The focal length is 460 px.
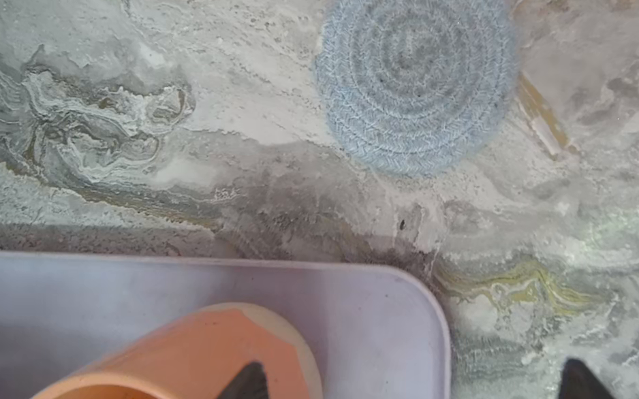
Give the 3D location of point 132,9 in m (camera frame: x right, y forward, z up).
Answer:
(-0.103, 0.271, 0.102)

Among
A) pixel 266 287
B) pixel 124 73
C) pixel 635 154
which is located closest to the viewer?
pixel 635 154

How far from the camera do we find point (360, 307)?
238mm

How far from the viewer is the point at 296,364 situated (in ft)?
0.698

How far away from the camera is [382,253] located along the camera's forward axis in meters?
0.237

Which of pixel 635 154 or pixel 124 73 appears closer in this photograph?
pixel 635 154

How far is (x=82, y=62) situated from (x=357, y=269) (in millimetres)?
191

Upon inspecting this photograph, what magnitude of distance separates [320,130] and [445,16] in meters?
0.085

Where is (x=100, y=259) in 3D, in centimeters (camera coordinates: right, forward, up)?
(-10.6, 26.3, -2.5)

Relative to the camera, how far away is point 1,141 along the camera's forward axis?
0.296 metres

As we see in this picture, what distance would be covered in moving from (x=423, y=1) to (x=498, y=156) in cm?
8.3

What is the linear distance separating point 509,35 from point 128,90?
20.8cm

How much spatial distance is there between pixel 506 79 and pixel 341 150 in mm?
91

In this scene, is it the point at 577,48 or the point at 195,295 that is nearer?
the point at 577,48

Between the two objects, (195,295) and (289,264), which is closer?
(289,264)

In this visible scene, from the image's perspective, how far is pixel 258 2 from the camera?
25.0cm

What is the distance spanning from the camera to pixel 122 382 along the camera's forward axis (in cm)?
16.7

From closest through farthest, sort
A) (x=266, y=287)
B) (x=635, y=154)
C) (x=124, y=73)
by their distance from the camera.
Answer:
1. (x=635, y=154)
2. (x=266, y=287)
3. (x=124, y=73)

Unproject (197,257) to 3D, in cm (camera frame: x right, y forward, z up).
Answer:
(-6.1, 26.6, -2.6)

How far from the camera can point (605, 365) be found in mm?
209

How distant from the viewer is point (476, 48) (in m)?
0.212

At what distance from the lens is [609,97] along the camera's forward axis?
0.656 ft

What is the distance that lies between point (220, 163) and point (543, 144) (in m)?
0.169
